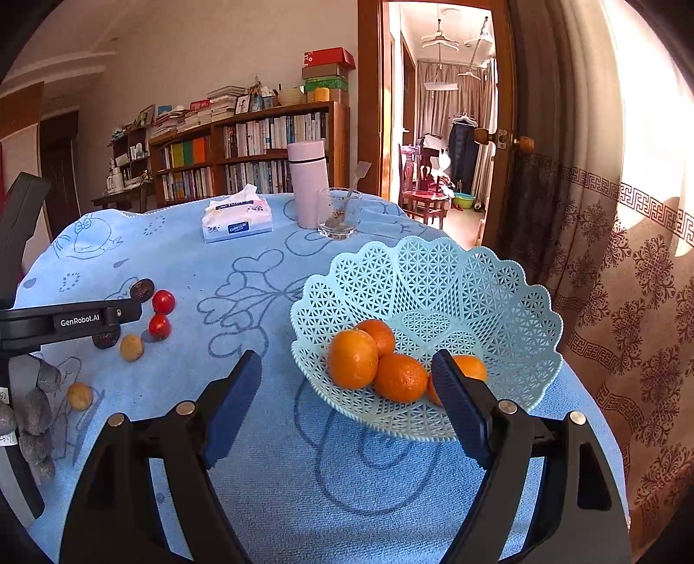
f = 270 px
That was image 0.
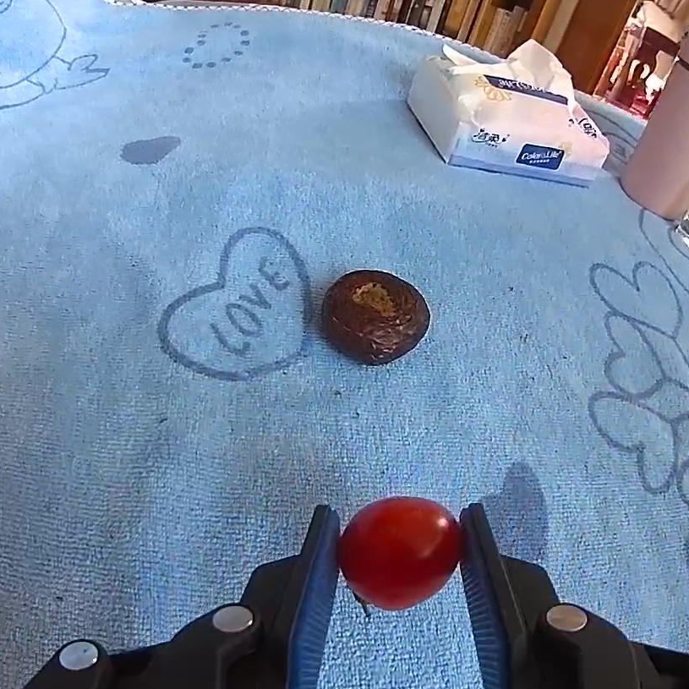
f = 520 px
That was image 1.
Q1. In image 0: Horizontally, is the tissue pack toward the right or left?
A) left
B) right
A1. A

